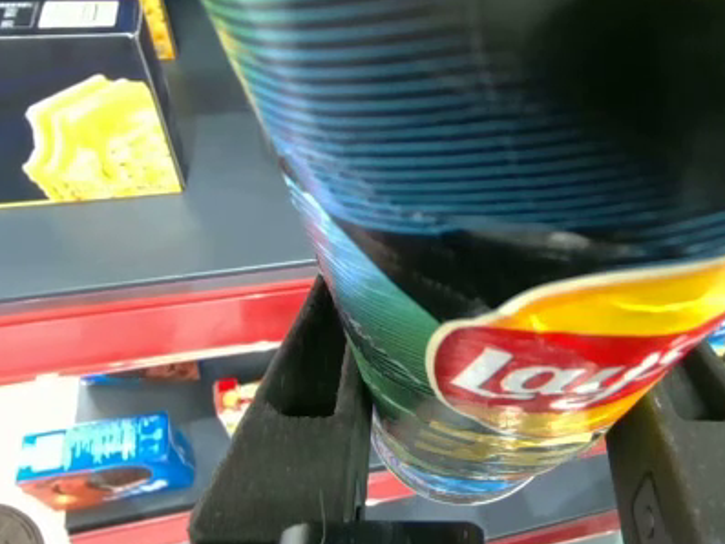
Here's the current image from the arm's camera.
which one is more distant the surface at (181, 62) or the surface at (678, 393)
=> surface at (181, 62)
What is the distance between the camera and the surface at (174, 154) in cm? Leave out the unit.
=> 33.4
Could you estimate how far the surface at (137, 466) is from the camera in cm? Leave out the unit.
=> 59.1
